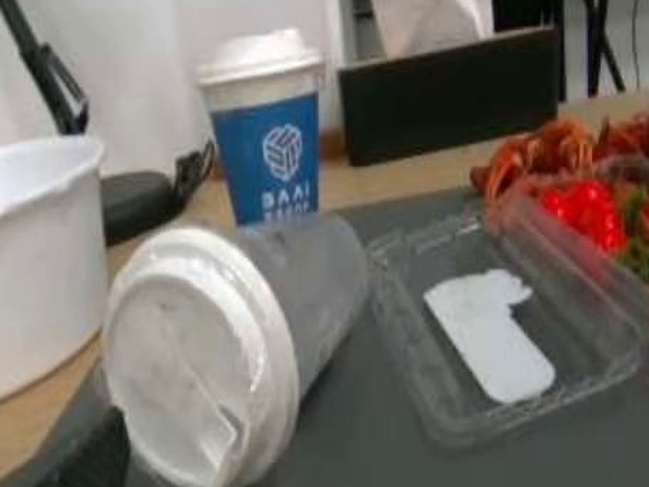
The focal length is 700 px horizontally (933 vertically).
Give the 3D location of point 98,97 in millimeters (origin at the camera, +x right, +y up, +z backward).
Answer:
(-269, 129, -860)

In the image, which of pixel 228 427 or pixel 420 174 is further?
pixel 420 174

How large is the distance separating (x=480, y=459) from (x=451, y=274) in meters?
0.161

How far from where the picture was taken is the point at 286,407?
0.278 metres

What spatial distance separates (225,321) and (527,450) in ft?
0.436

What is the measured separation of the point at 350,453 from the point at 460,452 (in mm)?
50

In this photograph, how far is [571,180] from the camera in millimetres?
484

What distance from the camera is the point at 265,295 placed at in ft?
0.910

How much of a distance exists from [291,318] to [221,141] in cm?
20.3

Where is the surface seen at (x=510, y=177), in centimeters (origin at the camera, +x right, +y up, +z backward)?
(14.5, 3.7, -53.8)

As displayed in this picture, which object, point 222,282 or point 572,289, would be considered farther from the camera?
point 572,289

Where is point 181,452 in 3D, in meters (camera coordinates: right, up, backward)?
(-0.059, -0.065, -0.285)

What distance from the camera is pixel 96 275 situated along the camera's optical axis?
487mm

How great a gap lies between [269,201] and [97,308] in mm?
134

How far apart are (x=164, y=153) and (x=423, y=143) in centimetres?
32.8

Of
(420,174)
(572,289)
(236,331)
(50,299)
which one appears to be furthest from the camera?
(420,174)

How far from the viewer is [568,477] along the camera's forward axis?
267 mm

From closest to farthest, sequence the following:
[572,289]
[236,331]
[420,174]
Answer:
[236,331] < [572,289] < [420,174]

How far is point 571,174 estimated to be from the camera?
489mm

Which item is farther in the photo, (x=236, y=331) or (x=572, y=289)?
(x=572, y=289)

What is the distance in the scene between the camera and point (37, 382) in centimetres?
44.5

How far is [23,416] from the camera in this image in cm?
41.1

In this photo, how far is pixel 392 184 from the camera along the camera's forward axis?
0.670 m
